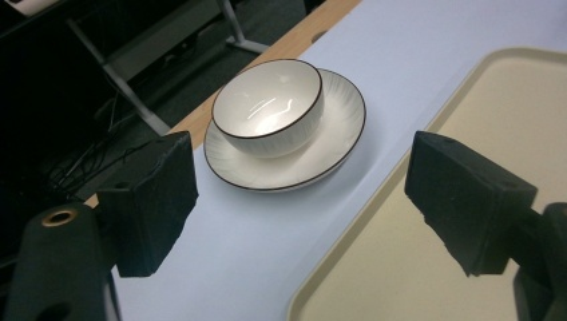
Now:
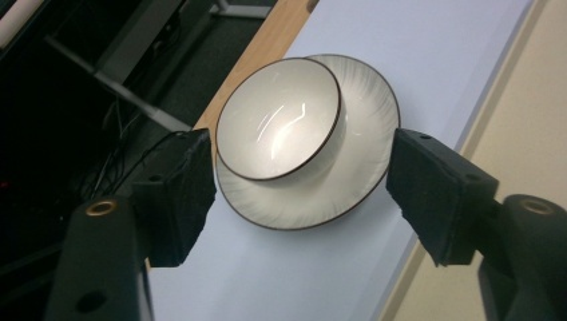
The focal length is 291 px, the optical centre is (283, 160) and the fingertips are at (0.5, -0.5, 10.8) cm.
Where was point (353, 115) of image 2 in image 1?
[330, 117]
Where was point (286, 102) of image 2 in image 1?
[278, 96]
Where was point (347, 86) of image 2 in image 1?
[330, 96]
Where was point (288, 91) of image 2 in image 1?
[281, 87]
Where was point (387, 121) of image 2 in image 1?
[354, 125]
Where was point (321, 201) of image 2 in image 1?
[290, 177]
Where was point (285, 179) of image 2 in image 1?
[264, 142]
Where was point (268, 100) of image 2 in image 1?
[263, 91]
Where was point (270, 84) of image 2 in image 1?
[268, 78]
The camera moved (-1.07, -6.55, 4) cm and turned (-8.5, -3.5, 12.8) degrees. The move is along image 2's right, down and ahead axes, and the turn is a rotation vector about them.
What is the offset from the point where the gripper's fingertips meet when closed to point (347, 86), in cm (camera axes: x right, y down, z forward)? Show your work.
In image 1: (330, 96)
Lens distortion: small
With the camera's turn undone = (330, 96) rotated by (8.5, 3.5, -12.8) degrees = (330, 37)
Disparity in y = 37 − 86 = -49 px
Pixels from centre = 37 − 160 = -123 px
Depth = (focal length × move down − pixels from centre × move ahead) / disparity = (291 × (-6.55) − (-123) × 4) / (-49) = (-1906.05 − (-492)) / (-49) = -1414.05 / (-49) = 28.9 cm
Right of the camera = (x − centre x) × depth / focal length = (347 − 283) × 28.9 / 291 = 6.4 cm
Down from the camera = (y − centre y) × depth / focal length = (86 − 160) × 28.9 / 291 = -7.3 cm
Offset = (right, down, depth) − fingertips = (6.4, -7.3, 28.9) − (0.5, -0.5, 10.8) = (5.9, -6.8, 18.1) cm
Would the fingertips close on that exact spot? no
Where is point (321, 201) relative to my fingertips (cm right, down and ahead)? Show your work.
In image 1: (290, 177)
Lens distortion: small
With the camera's turn undone = (290, 177) rotated by (8.5, 3.5, -12.8) degrees = (307, 130)
Disparity in y = 130 − 201 = -71 px
Pixels from centre = 130 − 160 = -30 px
Depth = (focal length × move down − pixels from centre × move ahead) / disparity = (291 × (-6.55) − (-30) × 4) / (-71) = (-1906.05 − (-120)) / (-71) = -1786.05 / (-71) = 25.2 cm
Right of the camera = (x − centre x) × depth / focal length = (321 − 283) × 25.2 / 291 = 3.3 cm
Down from the camera = (y − centre y) × depth / focal length = (201 − 160) × 25.2 / 291 = 3.6 cm
Offset = (right, down, depth) − fingertips = (3.3, 3.6, 25.2) − (0.5, -0.5, 10.8) = (2.8, 4.1, 14.4) cm
Would the fingertips close on that exact spot? no
